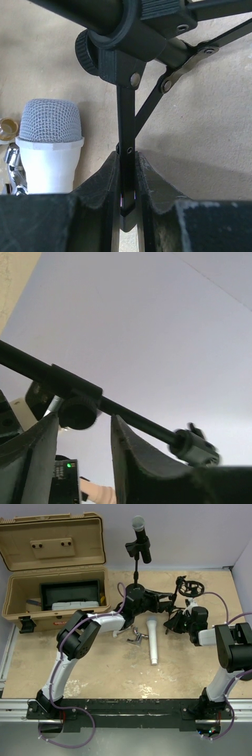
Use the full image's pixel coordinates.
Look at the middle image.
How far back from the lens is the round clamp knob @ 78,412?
13.7 cm
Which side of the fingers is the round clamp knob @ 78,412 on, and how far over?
left by 0.3 cm
